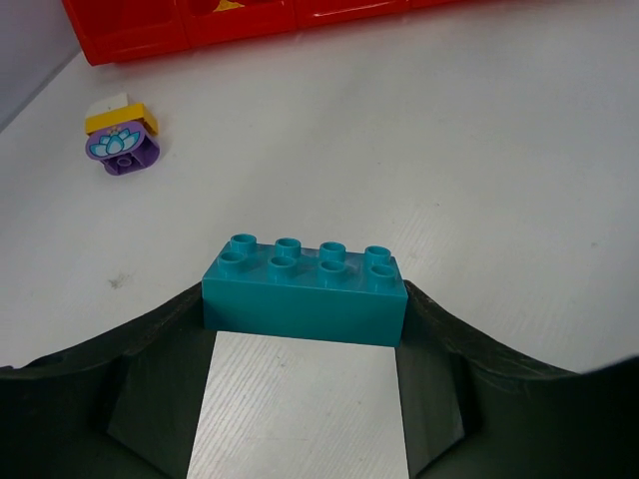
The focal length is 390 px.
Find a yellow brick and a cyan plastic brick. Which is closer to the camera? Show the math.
Yellow brick: at (136, 112), depth ≈ 39.4 cm
Cyan plastic brick: at (329, 293), depth ≈ 11.7 cm
Comparison: 11.7 < 39.4
Closer: cyan plastic brick
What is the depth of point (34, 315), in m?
0.364
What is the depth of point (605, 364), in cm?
28.8
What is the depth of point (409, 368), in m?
0.113
